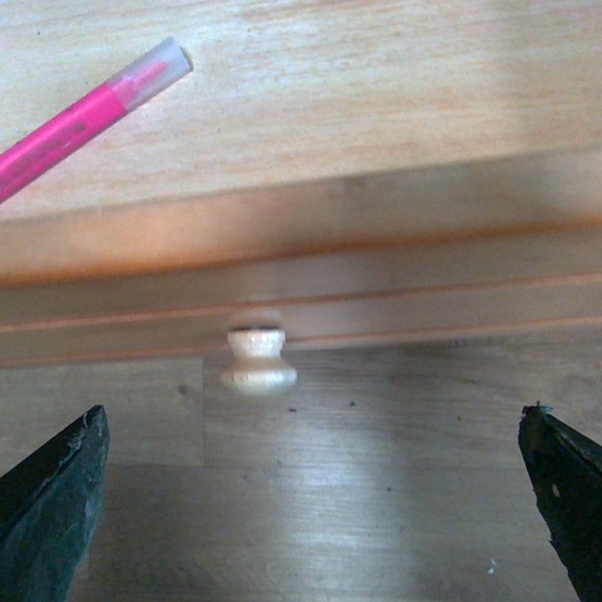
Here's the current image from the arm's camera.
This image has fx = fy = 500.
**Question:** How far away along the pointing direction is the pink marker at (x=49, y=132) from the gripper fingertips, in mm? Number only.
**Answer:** 153

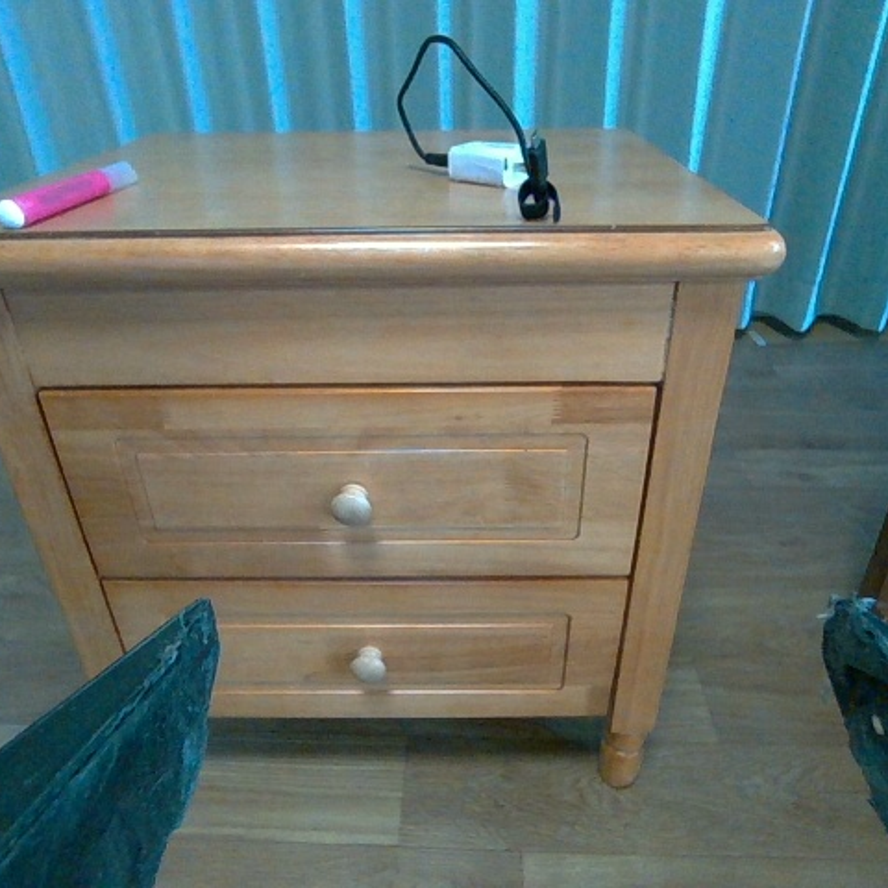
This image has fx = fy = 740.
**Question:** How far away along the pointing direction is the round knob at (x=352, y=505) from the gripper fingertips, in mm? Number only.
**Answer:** 300

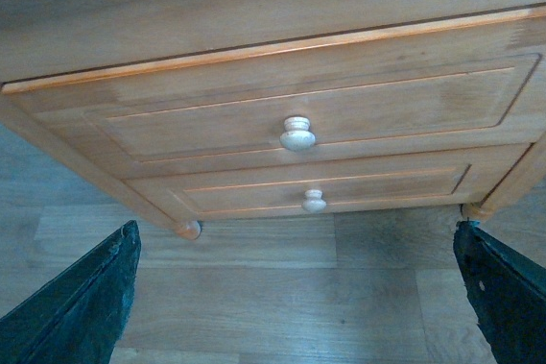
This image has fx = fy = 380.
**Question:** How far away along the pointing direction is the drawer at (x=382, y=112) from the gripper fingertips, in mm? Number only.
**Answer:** 161

